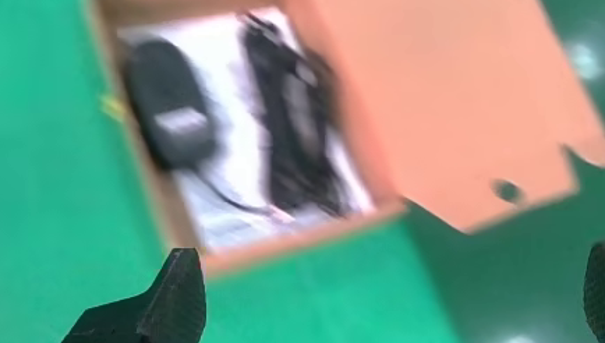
Prompt: Camera-to-box at pixel column 234, row 255 range?
Response: 42.4 centimeters

Prompt: From this vantage point, how far off is pixel column 317, row 82?
Response: 53.1 centimeters

Prompt: Give me the range from the camera to pixel column 197, row 201.
Response: 47.4 centimeters

Prompt: Camera-to-pixel column 48, row 155 range?
Response: 45.8 centimeters

Prompt: From where this photo was taken, how far away is pixel column 39, row 56?
Response: 49.0 centimeters

